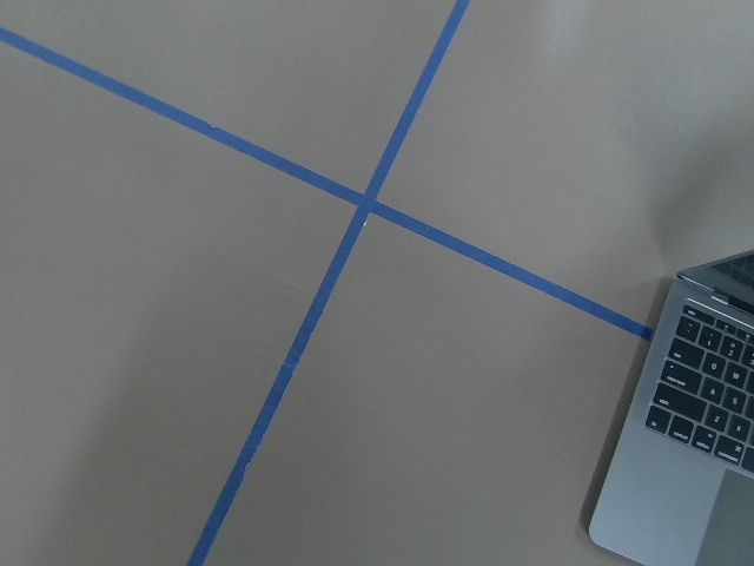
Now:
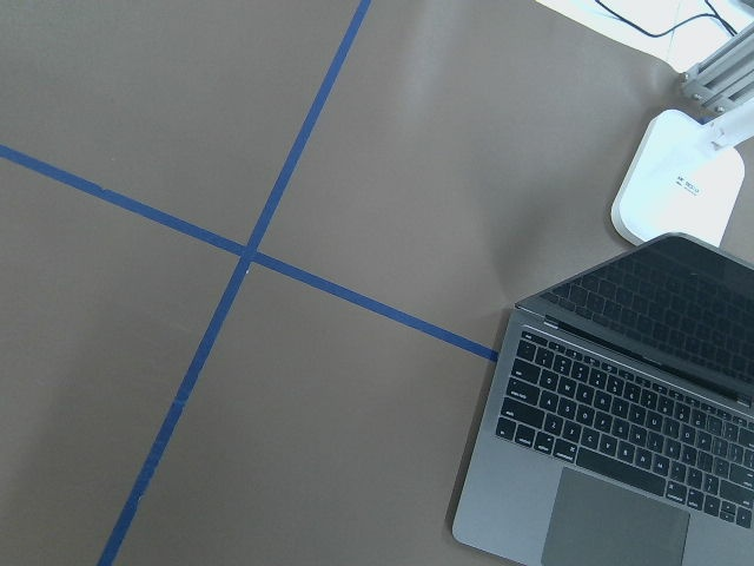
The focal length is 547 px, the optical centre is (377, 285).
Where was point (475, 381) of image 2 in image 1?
[623, 362]
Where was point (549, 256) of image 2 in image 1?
[720, 217]
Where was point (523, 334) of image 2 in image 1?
[685, 309]
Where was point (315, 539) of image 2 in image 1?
[432, 526]
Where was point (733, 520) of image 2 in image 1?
out of view
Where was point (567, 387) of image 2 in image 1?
[735, 375]
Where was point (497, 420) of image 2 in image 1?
[649, 409]
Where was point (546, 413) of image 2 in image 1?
[708, 404]
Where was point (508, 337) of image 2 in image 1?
[667, 312]
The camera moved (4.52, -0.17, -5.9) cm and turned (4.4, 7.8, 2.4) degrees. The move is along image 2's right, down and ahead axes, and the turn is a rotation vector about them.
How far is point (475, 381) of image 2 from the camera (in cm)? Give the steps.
Match in image 1: (623, 362)
Lens distortion: small
With the camera's turn undone = (623, 362) rotated by (-4.4, -7.8, -2.4) degrees = (544, 392)
Shift in x = 544 − 475 = 69 px
Pixels from centre = 544 − 377 = 167 px
Depth = (focal length × move right − pixels from centre × move ahead) / shift = (547 × 4.52 − 167 × (-5.9)) / 69 = (2472.44 − (-985.3)) / 69 = 3457.74 / 69 = 50.1 cm
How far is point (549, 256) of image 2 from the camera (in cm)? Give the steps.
Match in image 1: (720, 217)
Lens distortion: small
With the camera's turn undone = (720, 217) rotated by (-4.4, -7.8, -2.4) degrees = (620, 251)
Shift in x = 620 − 549 = 71 px
Pixels from centre = 620 − 377 = 243 px
Depth = (focal length × move right − pixels from centre × move ahead) / shift = (547 × 4.52 − 243 × (-5.9)) / 71 = (2472.44 − (-1433.7)) / 71 = 3906.14 / 71 = 55.0 cm
